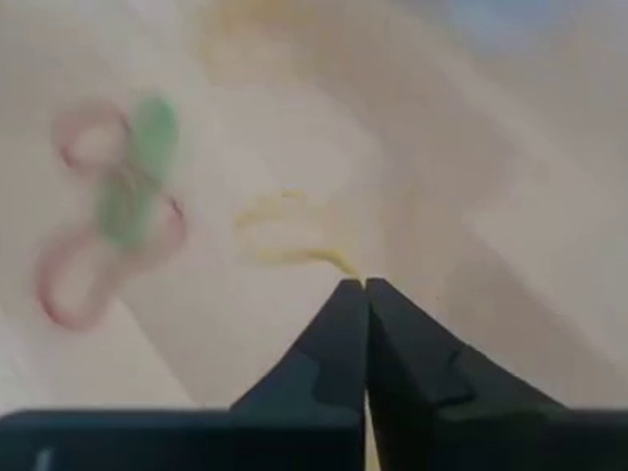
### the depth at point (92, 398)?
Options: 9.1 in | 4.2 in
9.1 in

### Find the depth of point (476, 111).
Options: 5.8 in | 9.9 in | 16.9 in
9.9 in

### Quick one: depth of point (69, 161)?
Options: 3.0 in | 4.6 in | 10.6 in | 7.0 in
10.6 in

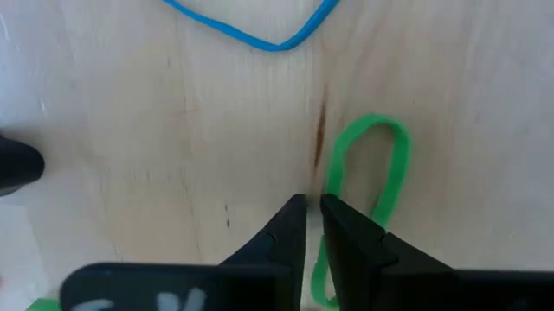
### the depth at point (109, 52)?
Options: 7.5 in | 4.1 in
4.1 in

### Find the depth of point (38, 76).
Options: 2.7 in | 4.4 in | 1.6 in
4.4 in

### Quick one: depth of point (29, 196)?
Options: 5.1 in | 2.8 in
5.1 in

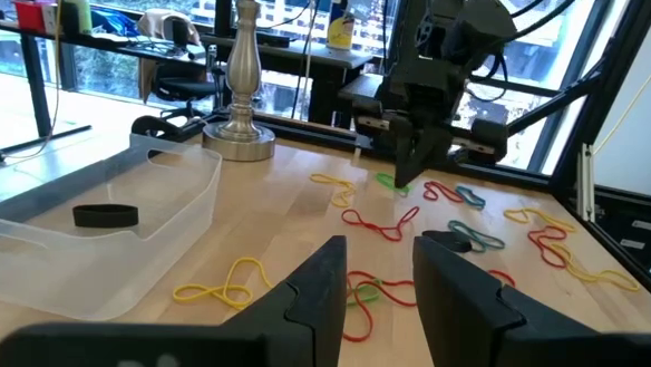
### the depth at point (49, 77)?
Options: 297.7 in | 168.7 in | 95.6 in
95.6 in

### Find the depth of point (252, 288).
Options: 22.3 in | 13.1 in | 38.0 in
13.1 in

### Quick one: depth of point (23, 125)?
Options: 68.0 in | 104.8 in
104.8 in

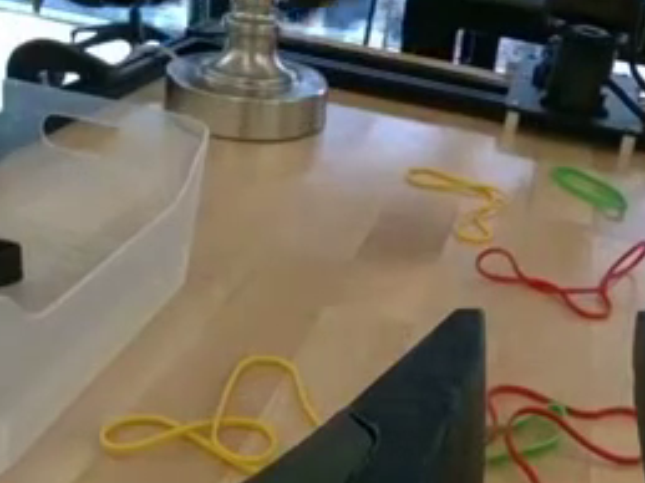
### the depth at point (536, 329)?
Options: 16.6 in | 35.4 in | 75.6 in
16.6 in

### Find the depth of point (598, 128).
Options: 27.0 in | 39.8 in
27.0 in

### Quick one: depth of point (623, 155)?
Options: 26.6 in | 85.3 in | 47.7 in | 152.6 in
26.6 in

